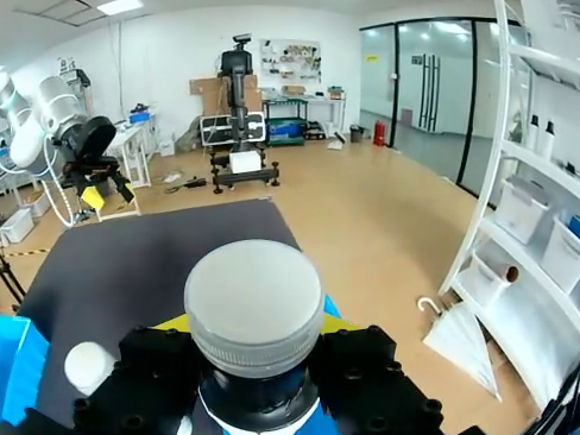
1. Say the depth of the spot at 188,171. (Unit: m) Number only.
2.95
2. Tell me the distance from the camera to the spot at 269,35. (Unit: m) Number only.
3.44
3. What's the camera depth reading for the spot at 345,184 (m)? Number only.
2.69
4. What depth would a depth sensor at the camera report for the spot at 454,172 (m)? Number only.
2.89
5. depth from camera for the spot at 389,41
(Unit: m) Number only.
3.31
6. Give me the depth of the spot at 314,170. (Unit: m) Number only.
3.01
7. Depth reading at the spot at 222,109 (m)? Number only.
3.52
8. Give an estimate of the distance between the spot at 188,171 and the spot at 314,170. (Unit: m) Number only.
1.57
